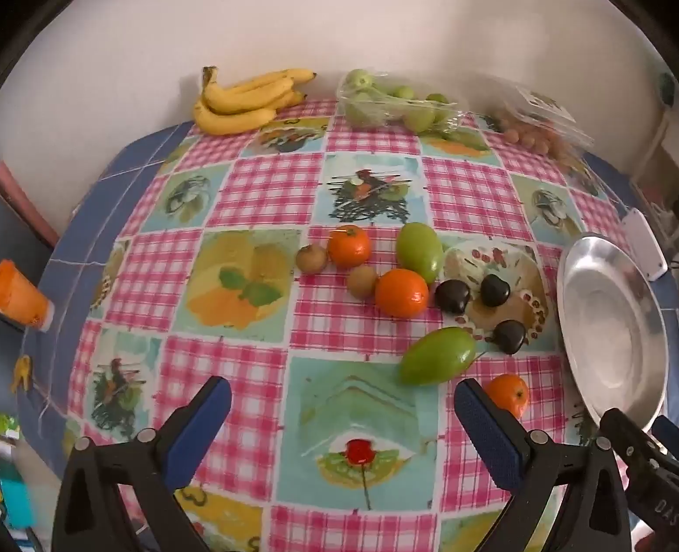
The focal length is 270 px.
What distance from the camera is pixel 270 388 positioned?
0.608 feet

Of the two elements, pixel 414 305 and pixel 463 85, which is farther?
pixel 463 85

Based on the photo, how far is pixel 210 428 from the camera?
0.262 ft

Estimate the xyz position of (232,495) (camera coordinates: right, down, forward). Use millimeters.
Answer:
(-82, 163, 140)

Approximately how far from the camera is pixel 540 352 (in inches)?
7.14

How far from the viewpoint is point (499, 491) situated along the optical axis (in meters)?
0.126

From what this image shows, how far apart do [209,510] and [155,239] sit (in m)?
0.301

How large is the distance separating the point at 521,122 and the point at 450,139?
175 mm

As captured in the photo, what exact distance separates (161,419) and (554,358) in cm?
35.7

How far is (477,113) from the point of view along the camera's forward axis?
0.392 metres

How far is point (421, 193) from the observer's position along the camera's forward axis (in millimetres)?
277

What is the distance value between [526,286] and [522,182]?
17.0 centimetres

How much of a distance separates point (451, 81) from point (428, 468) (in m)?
0.552

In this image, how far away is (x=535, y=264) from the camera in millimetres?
225

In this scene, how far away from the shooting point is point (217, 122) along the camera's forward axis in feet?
1.197

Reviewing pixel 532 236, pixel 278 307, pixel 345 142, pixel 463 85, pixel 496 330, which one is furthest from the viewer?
pixel 463 85

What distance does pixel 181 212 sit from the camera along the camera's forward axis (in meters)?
0.294

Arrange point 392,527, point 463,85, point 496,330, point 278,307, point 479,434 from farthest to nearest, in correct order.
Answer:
1. point 463,85
2. point 278,307
3. point 496,330
4. point 392,527
5. point 479,434

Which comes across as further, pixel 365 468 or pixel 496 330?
pixel 496 330

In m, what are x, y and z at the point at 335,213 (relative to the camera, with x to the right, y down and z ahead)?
(-0.004, -0.063, 0.268)

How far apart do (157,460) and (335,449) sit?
139 mm

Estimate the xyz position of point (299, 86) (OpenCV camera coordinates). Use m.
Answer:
(-0.072, -0.350, 0.399)

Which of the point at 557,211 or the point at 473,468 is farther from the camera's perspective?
the point at 557,211
